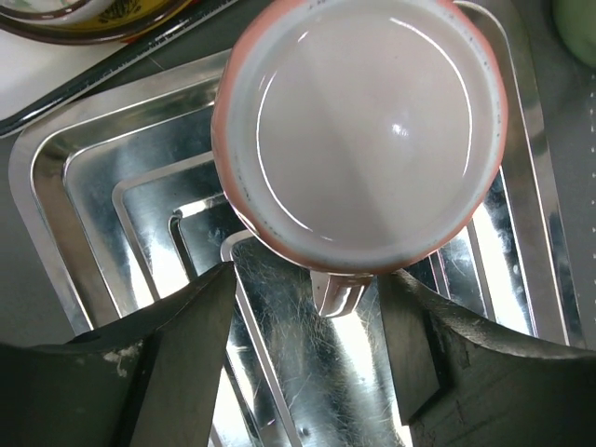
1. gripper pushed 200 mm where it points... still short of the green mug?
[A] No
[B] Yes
[A] No
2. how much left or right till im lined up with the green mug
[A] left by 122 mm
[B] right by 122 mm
[B] right by 122 mm
